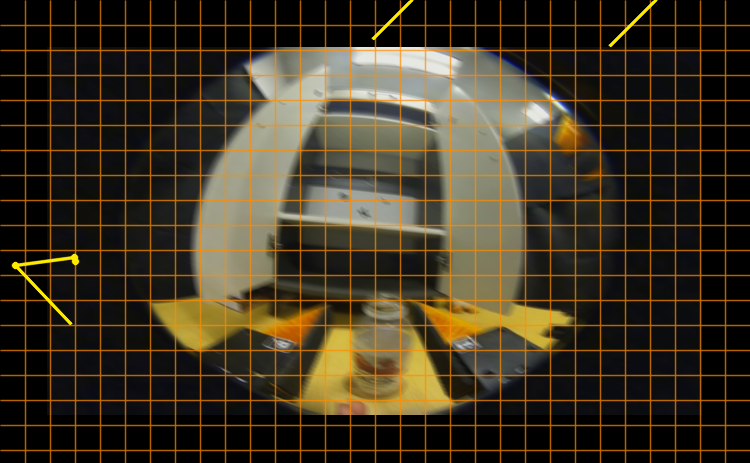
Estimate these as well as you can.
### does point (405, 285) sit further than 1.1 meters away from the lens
no

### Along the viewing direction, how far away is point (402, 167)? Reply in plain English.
It's about 0.674 meters away.

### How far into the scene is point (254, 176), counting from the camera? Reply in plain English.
It's roughly 0.205 meters from the lens.

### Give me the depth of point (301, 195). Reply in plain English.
Point (301, 195) sits about 0.500 meters away.

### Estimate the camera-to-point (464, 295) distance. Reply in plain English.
0.293 meters or so.

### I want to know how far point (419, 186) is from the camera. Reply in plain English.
Approximately 0.639 meters.

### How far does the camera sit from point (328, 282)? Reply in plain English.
It's roughly 0.433 meters from the lens.

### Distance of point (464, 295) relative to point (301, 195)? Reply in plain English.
Close to 0.571 meters.

